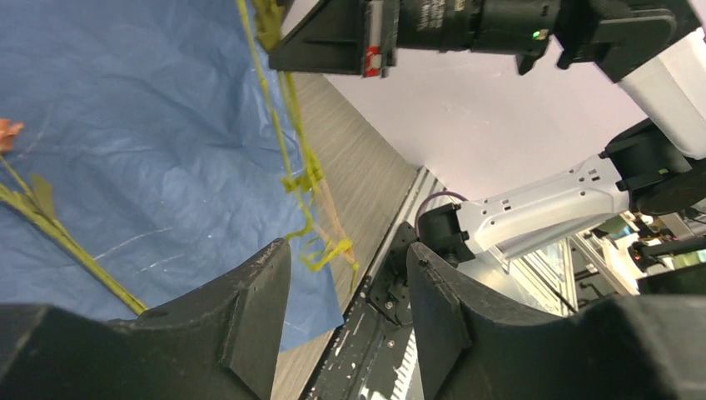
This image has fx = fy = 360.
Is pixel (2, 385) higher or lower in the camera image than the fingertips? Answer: In the camera image, pixel (2, 385) appears lower than the fingertips.
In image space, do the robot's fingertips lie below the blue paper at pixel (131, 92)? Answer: Yes.
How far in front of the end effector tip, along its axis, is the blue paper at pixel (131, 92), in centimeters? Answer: Roughly 31.6 centimeters ahead of the tips.
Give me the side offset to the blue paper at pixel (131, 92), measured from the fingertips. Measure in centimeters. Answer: That's 27.9 centimeters to the left.
